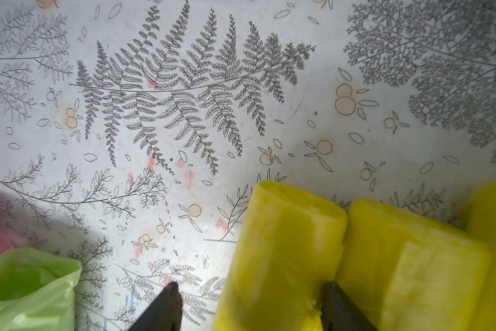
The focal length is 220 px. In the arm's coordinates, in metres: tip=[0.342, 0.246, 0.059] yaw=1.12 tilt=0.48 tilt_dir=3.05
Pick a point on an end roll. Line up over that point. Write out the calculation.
End roll: pixel (281, 243)
Where the gripper would land: (253, 294)
Gap right in the picture ≈ 0.011 m
Gap up in the picture ≈ 0.022 m
Picture right, in the arm's axes = (cos(yaw), sin(yaw)) = (cos(1.12), sin(1.12)) = (0.436, 0.900)
Picture up, in the arm's axes = (-sin(yaw), cos(yaw)) = (-0.900, 0.436)
Move = gap right × picture right + gap up × picture up = 0.011 × (0.436, 0.900) + 0.022 × (-0.900, 0.436) = (-0.015, 0.019) m
Target = tip + move = (0.342, 0.246) + (-0.015, 0.019) = (0.327, 0.265) m
Length of the move = √((-0.015)² + 0.019²) = 0.024 m
Already lined up (within 0.02 m)? 0.024 ≥ 0.02, so no
